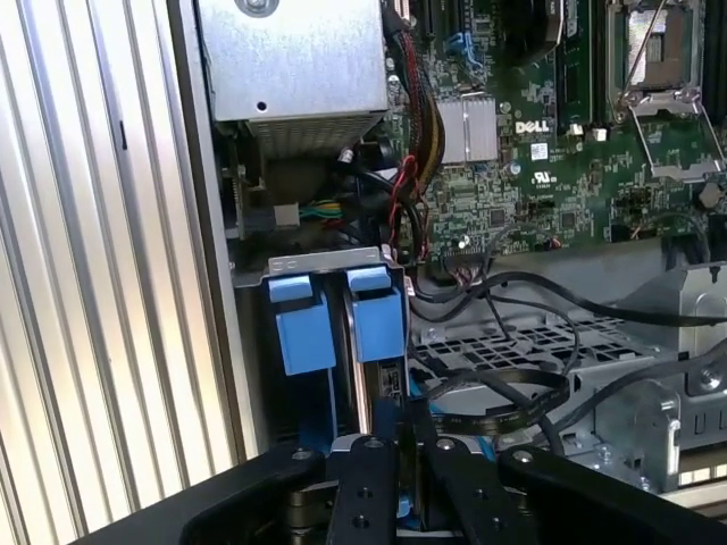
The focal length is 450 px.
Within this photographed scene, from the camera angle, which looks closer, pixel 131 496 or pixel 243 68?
pixel 243 68

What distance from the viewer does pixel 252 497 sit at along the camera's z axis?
0.291ft

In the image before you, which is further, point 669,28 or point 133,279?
point 669,28

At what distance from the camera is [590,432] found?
283 millimetres

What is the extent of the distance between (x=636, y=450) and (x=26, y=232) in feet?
1.279

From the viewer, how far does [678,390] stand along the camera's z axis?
0.950 feet

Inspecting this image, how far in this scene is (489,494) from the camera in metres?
0.083

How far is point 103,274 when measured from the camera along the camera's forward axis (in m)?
0.302

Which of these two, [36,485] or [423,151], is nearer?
[423,151]

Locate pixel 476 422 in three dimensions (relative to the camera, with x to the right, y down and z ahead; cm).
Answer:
(4.2, 5.4, 16.6)

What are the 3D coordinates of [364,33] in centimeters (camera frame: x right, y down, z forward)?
(0.0, -8.7, 15.8)

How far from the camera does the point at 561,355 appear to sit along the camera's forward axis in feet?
0.967

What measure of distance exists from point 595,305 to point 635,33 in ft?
0.668

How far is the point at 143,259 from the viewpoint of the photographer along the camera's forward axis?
306 mm

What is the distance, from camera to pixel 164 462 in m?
0.323

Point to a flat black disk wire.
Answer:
(510, 396)

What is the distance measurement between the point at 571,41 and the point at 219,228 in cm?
28.6

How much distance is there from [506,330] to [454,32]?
217 millimetres
